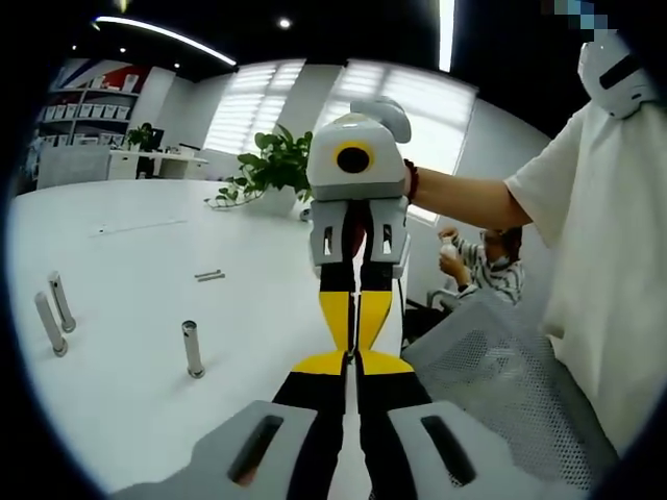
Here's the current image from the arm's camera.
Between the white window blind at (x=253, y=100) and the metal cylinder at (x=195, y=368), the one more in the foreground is the metal cylinder.
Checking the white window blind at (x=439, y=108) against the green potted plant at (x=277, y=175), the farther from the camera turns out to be the white window blind.
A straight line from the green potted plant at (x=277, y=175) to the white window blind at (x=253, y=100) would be 127.5 in long.
